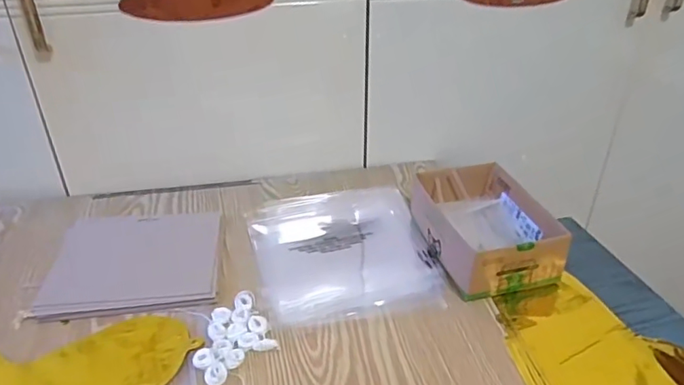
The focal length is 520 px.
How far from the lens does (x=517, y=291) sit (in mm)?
618

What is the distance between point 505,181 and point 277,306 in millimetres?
348

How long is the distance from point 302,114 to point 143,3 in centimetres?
27.9

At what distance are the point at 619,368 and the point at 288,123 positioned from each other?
1.858 ft

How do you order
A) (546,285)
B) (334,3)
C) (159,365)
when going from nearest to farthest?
(159,365) < (546,285) < (334,3)

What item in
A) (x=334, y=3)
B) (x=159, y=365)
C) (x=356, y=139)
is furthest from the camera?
(x=356, y=139)

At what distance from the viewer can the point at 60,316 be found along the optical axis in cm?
58.0

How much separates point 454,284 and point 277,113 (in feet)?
1.31

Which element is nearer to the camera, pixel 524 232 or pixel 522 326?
pixel 522 326

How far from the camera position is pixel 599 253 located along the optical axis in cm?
71.6

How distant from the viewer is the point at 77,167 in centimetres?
77.7

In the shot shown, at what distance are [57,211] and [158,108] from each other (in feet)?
0.68

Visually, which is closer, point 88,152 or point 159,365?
point 159,365

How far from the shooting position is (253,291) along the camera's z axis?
1.977 feet

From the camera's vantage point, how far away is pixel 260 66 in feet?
2.60

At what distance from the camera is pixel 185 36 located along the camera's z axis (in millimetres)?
738

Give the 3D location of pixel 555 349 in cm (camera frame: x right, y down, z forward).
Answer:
(22.0, 16.2, 53.7)

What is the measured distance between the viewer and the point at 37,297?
1.985 feet

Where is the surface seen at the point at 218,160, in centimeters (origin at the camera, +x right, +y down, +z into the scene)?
(-20.0, -5.2, 84.2)

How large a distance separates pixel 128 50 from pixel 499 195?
0.55 metres

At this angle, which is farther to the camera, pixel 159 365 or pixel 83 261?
pixel 83 261

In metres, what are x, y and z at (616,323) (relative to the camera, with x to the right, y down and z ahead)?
(0.297, 0.142, 0.563)

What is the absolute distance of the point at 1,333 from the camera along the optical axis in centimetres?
55.5
